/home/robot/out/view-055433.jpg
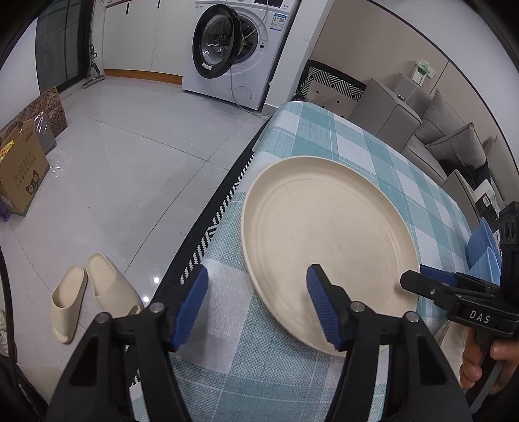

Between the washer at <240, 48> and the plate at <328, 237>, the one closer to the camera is the plate.
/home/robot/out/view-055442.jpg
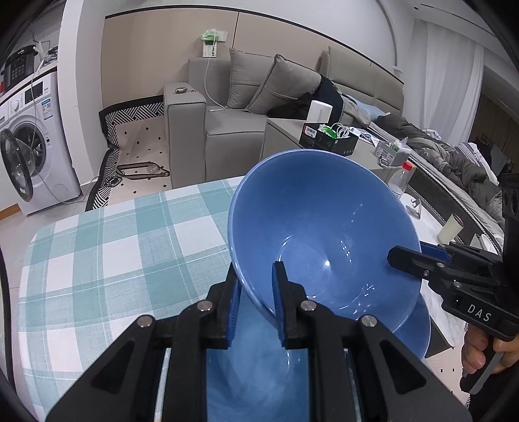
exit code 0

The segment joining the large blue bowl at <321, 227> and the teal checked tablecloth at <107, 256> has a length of thirty-four centimetres.
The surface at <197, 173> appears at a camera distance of one hundred three centimetres.
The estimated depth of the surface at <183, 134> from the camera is eighty-three centimetres.
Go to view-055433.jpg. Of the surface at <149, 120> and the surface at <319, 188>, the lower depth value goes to the surface at <319, 188>.
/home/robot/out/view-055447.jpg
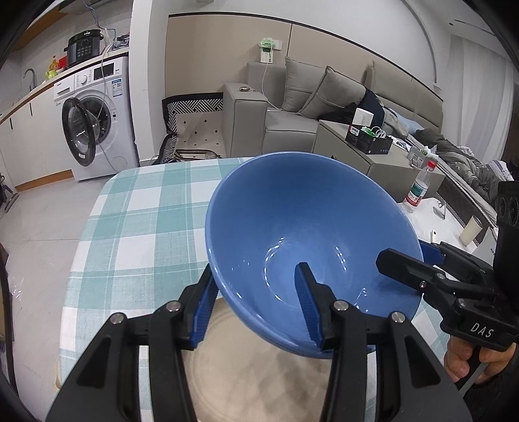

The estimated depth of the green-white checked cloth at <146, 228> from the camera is thirty-four centimetres.
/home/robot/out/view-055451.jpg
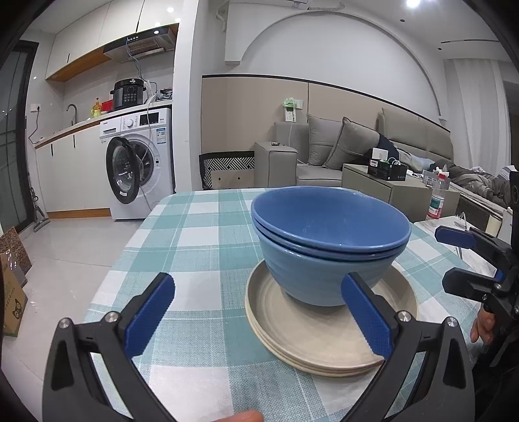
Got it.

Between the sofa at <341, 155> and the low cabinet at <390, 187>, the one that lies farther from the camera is the sofa.
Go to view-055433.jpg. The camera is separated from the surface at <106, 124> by eighty-three centimetres.
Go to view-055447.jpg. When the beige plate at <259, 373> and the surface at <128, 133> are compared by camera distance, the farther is the surface at <128, 133>.
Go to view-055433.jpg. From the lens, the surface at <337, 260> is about sixteen centimetres away.
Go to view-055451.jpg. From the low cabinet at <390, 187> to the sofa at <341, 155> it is eighty-six centimetres.
